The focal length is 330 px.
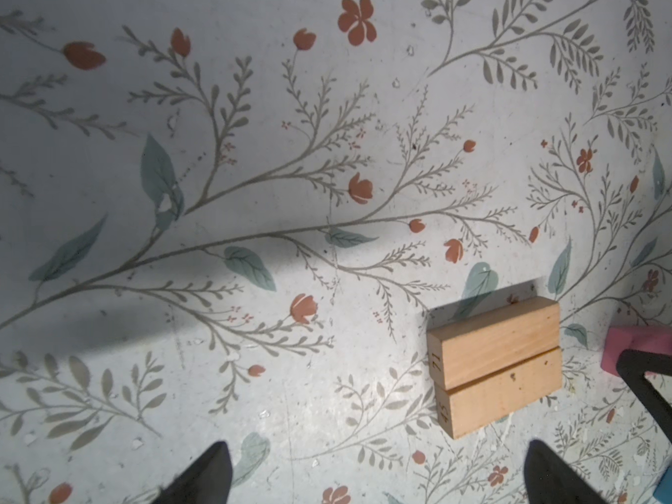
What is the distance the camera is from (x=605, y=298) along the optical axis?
195mm

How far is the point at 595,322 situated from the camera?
0.642 ft

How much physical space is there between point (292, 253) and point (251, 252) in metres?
0.02

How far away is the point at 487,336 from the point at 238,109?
14.2 cm

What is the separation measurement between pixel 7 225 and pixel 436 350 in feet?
0.53

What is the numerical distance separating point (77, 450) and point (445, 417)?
0.15 metres

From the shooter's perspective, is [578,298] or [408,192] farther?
[578,298]

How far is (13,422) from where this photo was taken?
0.406 feet

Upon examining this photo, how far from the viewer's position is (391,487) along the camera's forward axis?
0.17 metres

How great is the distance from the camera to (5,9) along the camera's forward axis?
0.11 m

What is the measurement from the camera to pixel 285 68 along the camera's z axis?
0.433ft

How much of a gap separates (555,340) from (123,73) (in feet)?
0.72

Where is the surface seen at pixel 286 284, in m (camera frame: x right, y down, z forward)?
(-0.020, 0.013, 0.142)

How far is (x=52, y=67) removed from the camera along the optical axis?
11.6 centimetres

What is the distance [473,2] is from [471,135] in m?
0.05

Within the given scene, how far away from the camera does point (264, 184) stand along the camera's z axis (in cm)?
13.5

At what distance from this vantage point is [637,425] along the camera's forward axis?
0.730 ft

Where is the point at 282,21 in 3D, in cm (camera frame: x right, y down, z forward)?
(-1.8, -7.9, 13.0)

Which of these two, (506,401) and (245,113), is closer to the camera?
(245,113)

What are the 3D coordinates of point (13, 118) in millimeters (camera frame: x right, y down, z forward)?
(-95, -37, 115)

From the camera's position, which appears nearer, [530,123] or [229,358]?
[229,358]

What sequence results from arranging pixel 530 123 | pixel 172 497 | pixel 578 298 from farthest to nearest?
pixel 578 298 → pixel 530 123 → pixel 172 497

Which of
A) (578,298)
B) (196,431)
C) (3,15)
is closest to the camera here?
(3,15)
